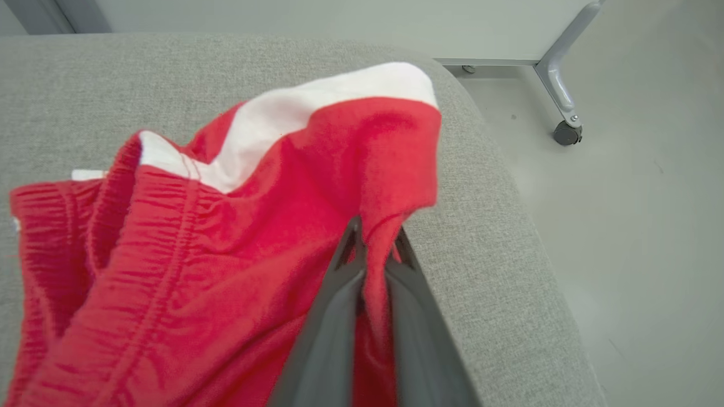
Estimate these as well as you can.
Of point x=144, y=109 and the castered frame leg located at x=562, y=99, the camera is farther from the castered frame leg located at x=562, y=99.
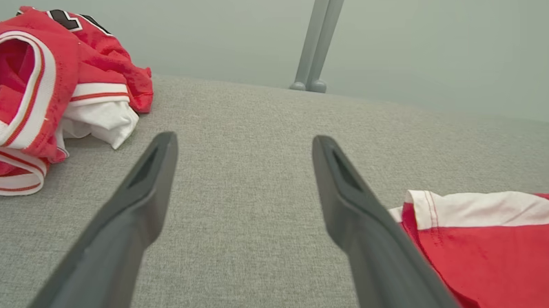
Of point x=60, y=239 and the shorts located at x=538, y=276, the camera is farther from the shorts located at x=538, y=276.
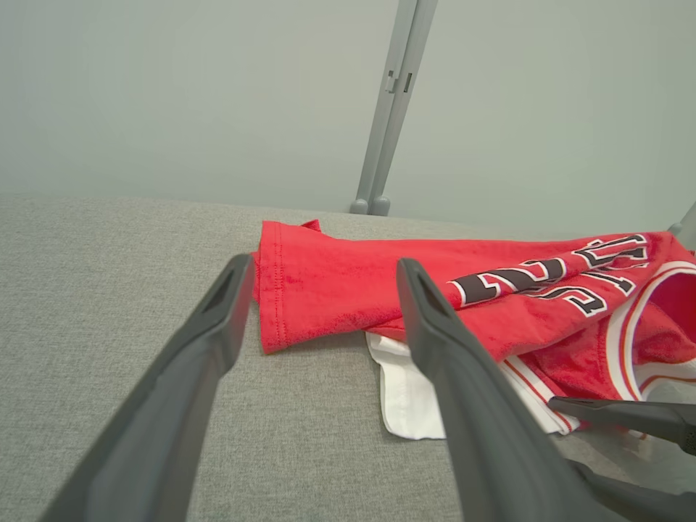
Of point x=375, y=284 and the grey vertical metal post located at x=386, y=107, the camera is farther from the grey vertical metal post located at x=386, y=107.
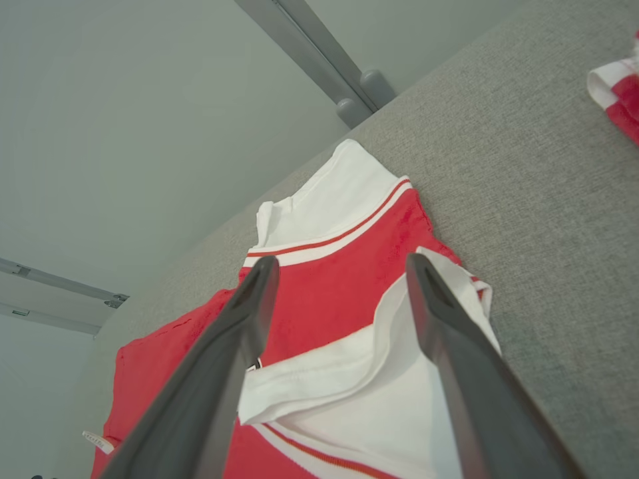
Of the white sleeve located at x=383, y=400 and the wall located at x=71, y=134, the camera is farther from the wall.
